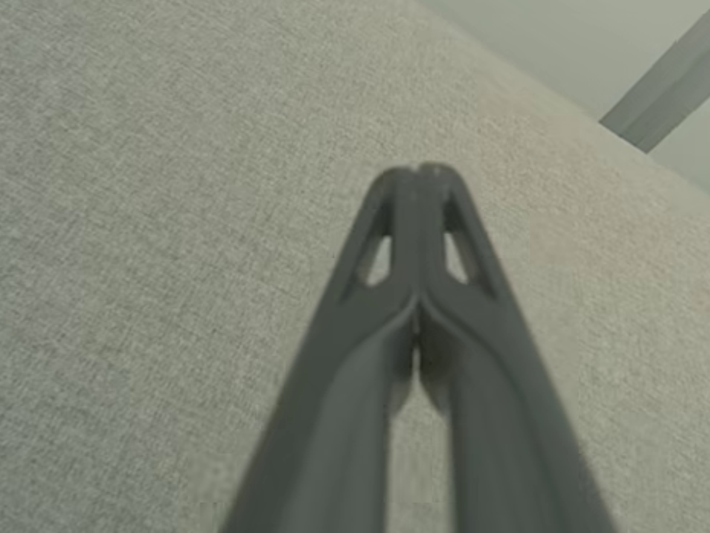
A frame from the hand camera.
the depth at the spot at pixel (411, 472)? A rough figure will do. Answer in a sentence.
The spot at pixel (411, 472) lies at roughly 9in from the camera.

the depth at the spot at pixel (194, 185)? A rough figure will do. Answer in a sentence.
The spot at pixel (194, 185) lies at roughly 10in from the camera.

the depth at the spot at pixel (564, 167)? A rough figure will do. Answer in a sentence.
The spot at pixel (564, 167) lies at roughly 16in from the camera.

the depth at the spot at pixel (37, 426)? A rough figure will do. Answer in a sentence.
The spot at pixel (37, 426) lies at roughly 8in from the camera.

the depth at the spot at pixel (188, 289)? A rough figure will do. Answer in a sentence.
The spot at pixel (188, 289) lies at roughly 9in from the camera.

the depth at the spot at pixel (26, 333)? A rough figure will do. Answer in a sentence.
The spot at pixel (26, 333) lies at roughly 8in from the camera.

